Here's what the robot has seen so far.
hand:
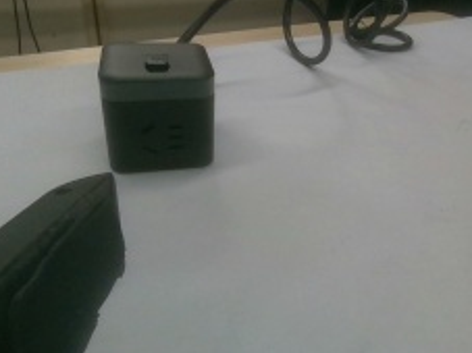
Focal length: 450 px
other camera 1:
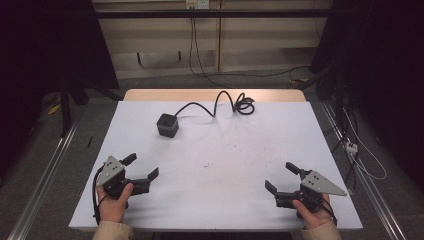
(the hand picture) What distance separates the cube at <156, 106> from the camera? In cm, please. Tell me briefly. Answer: It's 23.8 cm away.
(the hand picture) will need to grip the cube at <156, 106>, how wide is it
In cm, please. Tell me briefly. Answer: roughly 5.7 cm
